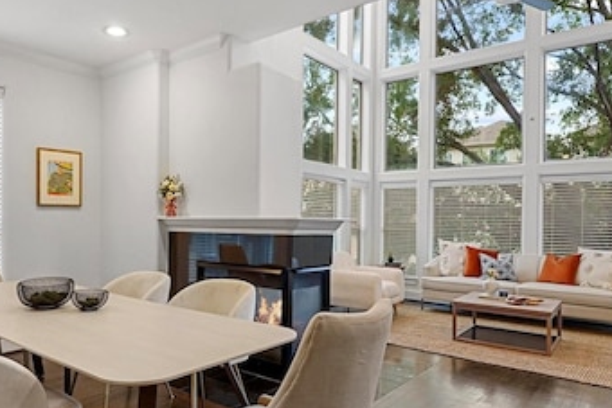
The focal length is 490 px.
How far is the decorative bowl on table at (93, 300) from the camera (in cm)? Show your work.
Edge pixels: (72, 299), (108, 299)
True size ≈ 15.8 cm
Size in pixels = 108 − 72 = 36 px
Depth = focal length × true size / size in pixels = 490 × 15.8 / 36 = 215.1 cm
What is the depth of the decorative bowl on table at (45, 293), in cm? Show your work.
Edge pixels: (16, 294), (74, 290)
True size ≈ 25.8 cm
Size in pixels = √((74 − 16)² + (294 − 290)²) = 58 px
Depth = focal length × true size / size in pixels = 490 × 25.8 / 58 = 218.0 cm
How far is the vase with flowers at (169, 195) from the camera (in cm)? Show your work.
Edge pixels: (171, 174), (171, 217)
True size ≈ 37.3 cm
Size in pixels = 217 − 174 = 43 px
Depth = focal length × true size / size in pixels = 490 × 37.3 / 43 = 425.0 cm
